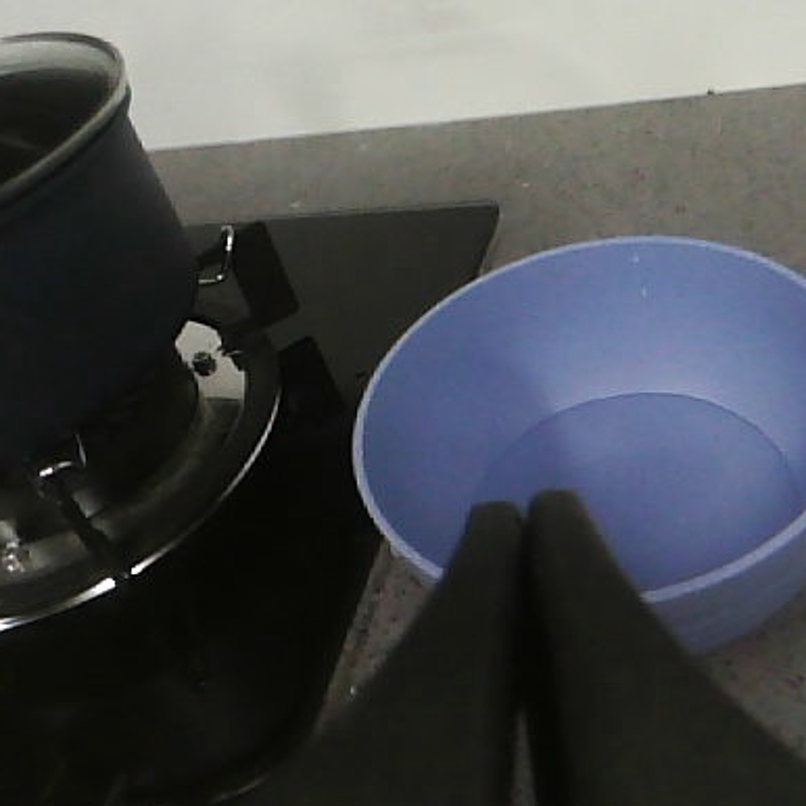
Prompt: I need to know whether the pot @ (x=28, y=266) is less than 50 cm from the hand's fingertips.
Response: yes

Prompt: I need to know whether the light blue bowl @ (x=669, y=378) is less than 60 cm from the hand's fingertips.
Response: yes

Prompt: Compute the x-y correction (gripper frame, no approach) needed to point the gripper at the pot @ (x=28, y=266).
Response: left 14.9 cm, then down 3.0 cm

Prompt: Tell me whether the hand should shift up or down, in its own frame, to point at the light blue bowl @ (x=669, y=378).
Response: down

